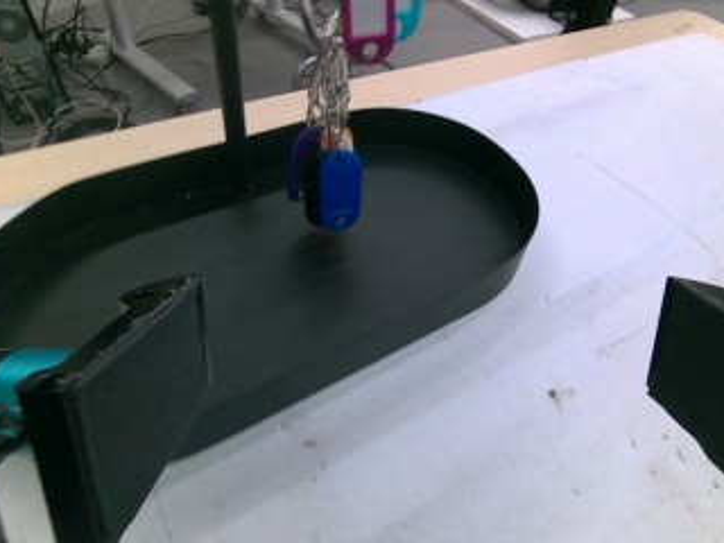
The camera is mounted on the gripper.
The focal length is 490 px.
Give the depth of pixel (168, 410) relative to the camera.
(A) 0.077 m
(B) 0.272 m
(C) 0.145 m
(A) 0.077 m
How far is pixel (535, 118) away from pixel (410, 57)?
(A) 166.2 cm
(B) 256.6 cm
(A) 166.2 cm
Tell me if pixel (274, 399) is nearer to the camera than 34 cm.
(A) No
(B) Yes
(B) Yes
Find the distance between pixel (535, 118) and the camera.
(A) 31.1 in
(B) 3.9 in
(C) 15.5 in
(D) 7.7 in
(C) 15.5 in
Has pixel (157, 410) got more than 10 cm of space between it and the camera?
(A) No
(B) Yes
(A) No
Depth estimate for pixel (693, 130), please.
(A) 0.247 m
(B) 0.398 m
(B) 0.398 m
